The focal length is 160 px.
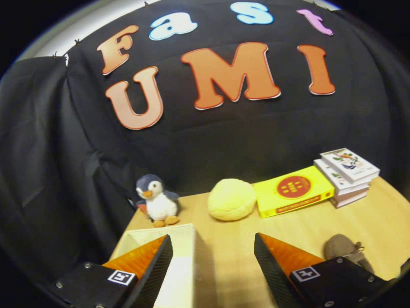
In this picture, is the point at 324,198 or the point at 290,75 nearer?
the point at 324,198

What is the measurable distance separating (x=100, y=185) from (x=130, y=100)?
1.868 feet

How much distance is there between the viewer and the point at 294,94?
0.586m

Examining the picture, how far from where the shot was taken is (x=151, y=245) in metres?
0.113

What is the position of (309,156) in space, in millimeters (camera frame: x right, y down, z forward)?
(510, 2, 683)

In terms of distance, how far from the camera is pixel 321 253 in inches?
10.28

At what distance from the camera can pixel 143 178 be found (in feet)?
1.787

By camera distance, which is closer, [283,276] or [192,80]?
[283,276]

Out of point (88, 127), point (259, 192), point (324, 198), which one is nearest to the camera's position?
point (324, 198)

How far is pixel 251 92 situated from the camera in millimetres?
608

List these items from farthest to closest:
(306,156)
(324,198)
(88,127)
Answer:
(88,127)
(306,156)
(324,198)

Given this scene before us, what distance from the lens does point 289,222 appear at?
42.0cm

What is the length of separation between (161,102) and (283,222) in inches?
28.32

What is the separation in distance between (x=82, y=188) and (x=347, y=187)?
1211 millimetres

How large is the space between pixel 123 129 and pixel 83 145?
0.286 m

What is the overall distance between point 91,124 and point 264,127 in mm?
917

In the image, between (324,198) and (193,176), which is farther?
(193,176)

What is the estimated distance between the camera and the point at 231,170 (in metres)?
0.769

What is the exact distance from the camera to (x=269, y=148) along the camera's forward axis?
27.48 inches

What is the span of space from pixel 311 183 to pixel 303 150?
10.57 inches

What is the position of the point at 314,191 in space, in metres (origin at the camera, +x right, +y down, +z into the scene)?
(0.359, 0.130, 0.434)

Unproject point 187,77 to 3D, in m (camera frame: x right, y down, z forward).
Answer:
(-0.076, -0.370, 0.615)

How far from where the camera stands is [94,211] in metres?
0.731
